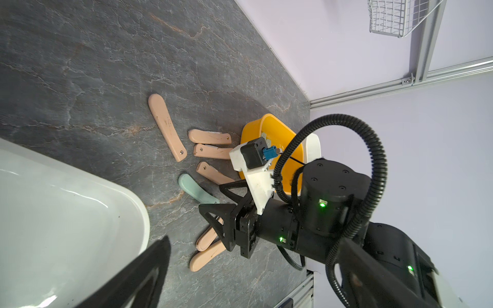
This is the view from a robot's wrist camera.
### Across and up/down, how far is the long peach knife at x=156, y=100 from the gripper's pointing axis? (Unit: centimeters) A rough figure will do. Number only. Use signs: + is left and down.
[13, -4]

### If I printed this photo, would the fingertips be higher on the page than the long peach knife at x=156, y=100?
no

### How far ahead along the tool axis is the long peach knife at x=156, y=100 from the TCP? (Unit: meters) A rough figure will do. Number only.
0.19

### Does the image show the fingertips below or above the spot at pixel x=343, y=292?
above

